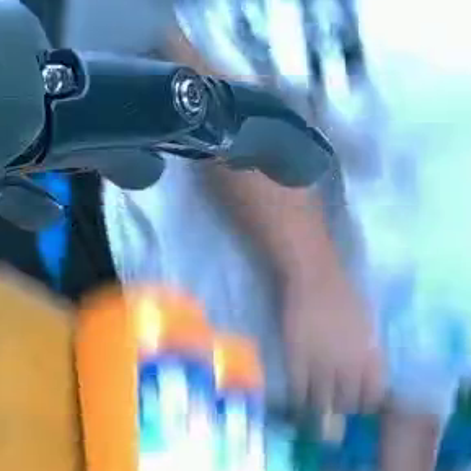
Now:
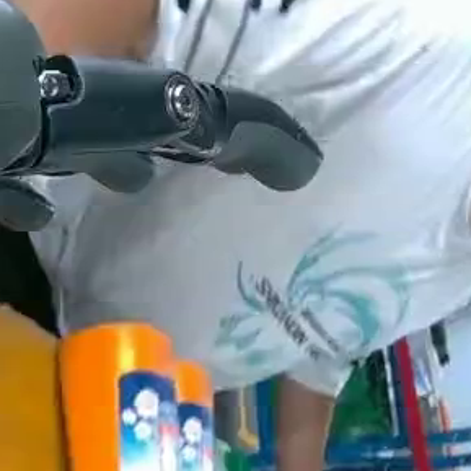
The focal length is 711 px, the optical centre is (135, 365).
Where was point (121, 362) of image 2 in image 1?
[142, 336]
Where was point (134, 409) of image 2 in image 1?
[159, 393]
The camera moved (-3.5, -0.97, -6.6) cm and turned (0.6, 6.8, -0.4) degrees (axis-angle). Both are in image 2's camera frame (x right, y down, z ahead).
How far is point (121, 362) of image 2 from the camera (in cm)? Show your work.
Same point in image 1: (142, 336)
Lens distortion: small
Without the rotation = (142, 336) rotated by (-0.6, -6.8, 0.4) degrees = (58, 343)
Shift in x = 58 - 121 = -63 px
Pixels from centre = 58 - 135 = -77 px
Depth = (focal length * move right - pixels from centre * move ahead) / shift = (711 * (-3.5) - (-77) * (-6.6)) / (-63) = (-2488.5 - 508.2) / (-63) = -2996.7 / (-63) = 47.6 cm
